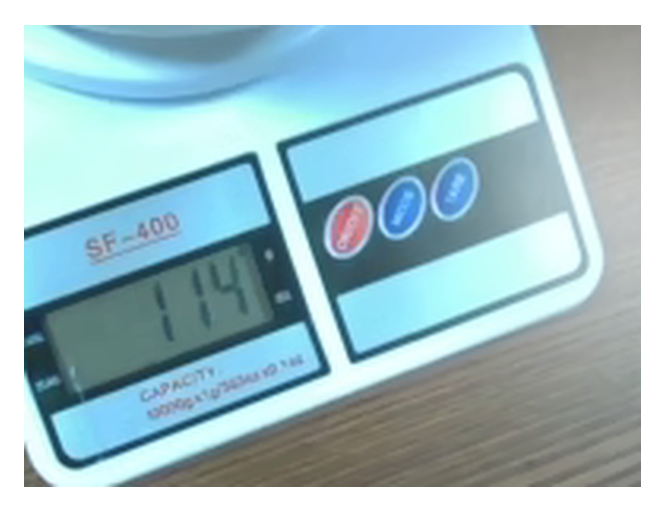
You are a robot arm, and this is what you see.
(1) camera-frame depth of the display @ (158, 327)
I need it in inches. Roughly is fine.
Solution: 9
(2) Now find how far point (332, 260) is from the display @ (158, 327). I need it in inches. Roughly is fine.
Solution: 2
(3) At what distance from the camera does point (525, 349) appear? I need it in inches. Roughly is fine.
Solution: 11
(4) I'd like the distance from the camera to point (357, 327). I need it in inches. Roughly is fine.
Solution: 10
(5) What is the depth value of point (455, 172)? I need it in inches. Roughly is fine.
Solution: 10
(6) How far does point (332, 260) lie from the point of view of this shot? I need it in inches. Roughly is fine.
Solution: 10
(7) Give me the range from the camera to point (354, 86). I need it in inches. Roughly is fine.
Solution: 10
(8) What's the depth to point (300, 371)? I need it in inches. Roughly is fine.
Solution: 10
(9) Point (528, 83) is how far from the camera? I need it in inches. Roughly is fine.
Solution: 11
